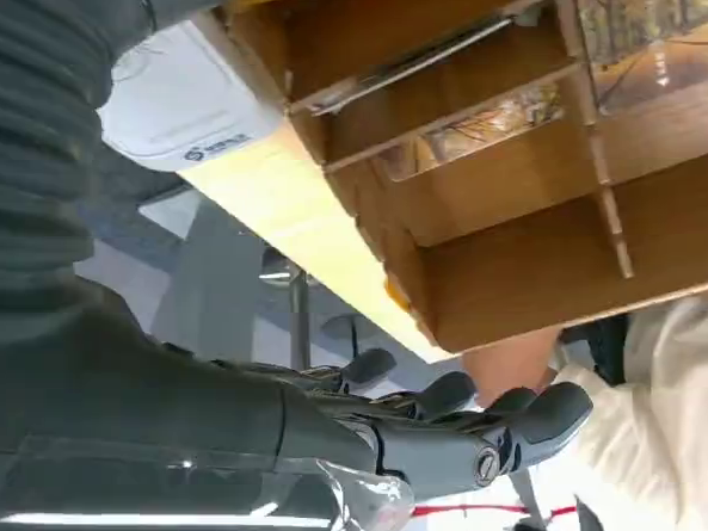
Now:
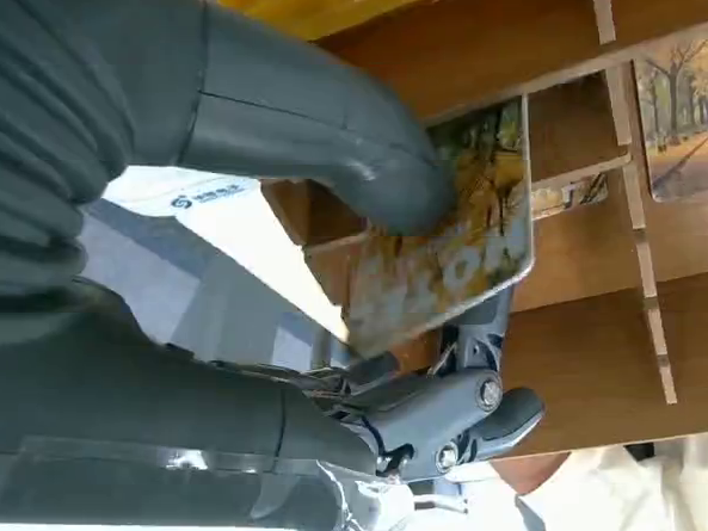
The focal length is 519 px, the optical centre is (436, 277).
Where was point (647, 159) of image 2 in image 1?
[593, 76]
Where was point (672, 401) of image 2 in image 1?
[630, 275]
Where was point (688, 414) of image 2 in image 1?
[644, 285]
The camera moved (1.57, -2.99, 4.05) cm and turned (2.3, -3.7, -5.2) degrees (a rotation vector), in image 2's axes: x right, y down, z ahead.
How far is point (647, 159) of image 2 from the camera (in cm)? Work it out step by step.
Same point in image 1: (593, 76)
Lens distortion: small
With the camera's turn undone = (593, 76) rotated by (-2.3, 3.7, 5.2) degrees = (645, 112)
Disparity in y = 112 - 159 = -47 px
Pixels from centre = 112 - 277 = -165 px
Depth = (focal length * move down - pixels from centre * move ahead) / disparity = (519 * (-2.99) - (-165) * 4.05) / (-47) = (-1551.81 - (-668.25)) / (-47) = -883.56 / (-47) = 18.8 cm
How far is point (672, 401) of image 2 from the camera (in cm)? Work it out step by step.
Same point in image 1: (630, 275)
Lens distortion: small
With the camera's turn undone = (630, 275) rotated by (-2.3, 3.7, 5.2) degrees = (668, 316)
Disparity in y = 316 - 401 = -85 px
Pixels from centre = 316 - 277 = 39 px
Depth = (focal length * move down - pixels from centre * move ahead) / disparity = (519 * (-2.99) - 39 * 4.05) / (-85) = (-1551.81 - 157.95) / (-85) = -1709.76 / (-85) = 20.1 cm
